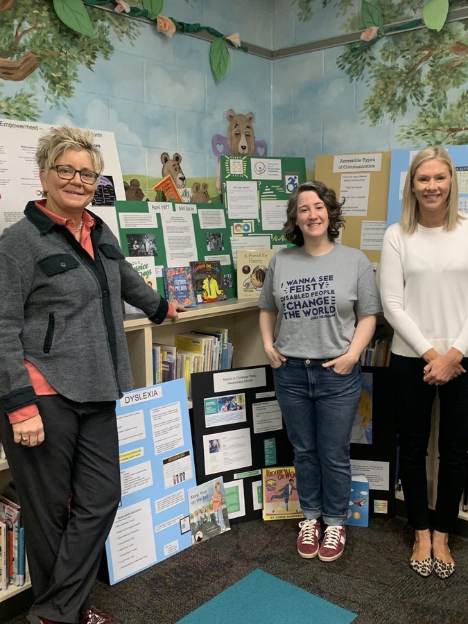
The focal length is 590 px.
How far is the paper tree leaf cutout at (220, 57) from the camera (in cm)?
316.6
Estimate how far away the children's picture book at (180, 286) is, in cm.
274.8
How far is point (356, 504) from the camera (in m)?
2.70
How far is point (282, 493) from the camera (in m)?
2.77
